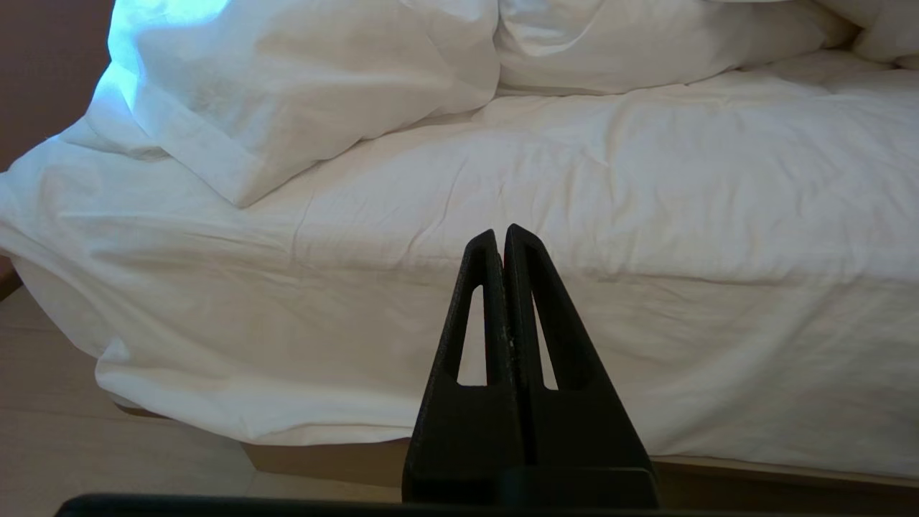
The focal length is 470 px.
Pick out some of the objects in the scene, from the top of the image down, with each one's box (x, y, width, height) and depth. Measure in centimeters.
1. white pillow: [109, 0, 391, 207], 43.4 cm
2. white pillow: [495, 0, 359, 94], 53.9 cm
3. white bed sheet: [0, 70, 919, 407], 38.2 cm

